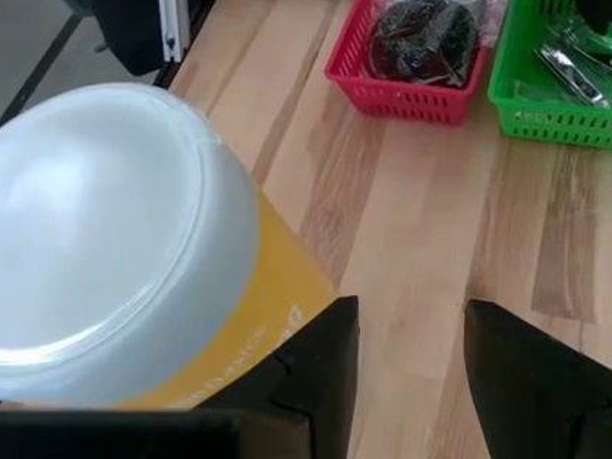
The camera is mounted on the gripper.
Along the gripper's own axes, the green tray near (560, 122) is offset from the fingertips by 122 millimeters to the right, 12 millimeters up and 237 millimeters forward.
